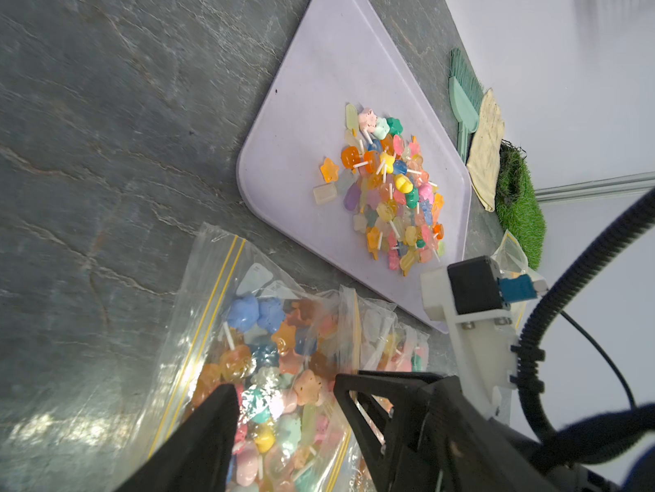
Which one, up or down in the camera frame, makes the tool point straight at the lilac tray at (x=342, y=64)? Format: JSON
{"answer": "up"}
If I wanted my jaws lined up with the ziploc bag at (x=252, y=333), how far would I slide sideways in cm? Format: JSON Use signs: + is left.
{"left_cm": 5.1}
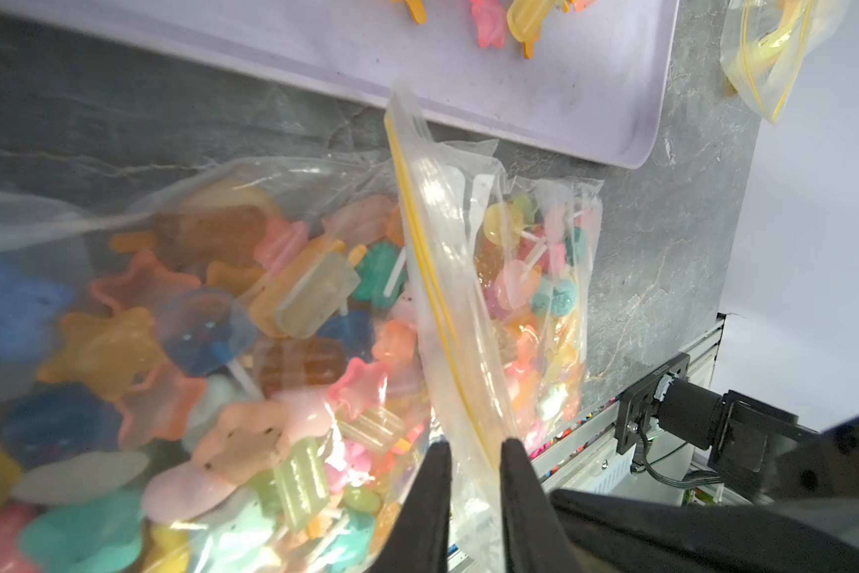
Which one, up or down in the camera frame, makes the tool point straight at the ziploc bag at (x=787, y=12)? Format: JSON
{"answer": "up"}
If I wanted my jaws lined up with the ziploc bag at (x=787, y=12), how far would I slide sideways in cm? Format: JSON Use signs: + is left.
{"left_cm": -29.1}
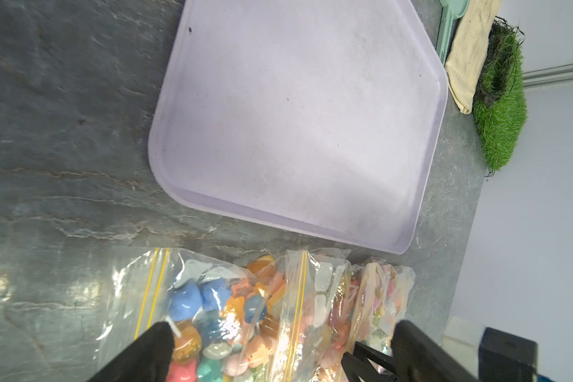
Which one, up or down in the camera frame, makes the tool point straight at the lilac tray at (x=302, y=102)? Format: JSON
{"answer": "up"}
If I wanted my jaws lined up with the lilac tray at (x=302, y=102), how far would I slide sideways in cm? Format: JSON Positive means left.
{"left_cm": -2.3}
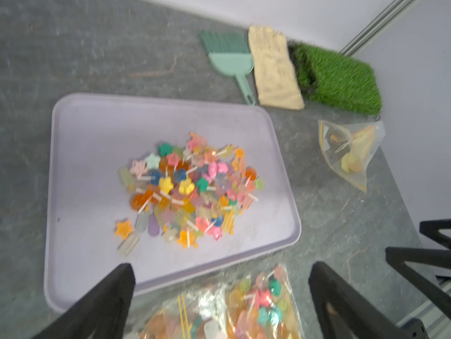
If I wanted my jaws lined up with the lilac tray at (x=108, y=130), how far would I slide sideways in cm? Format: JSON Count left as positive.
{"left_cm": 16.8}
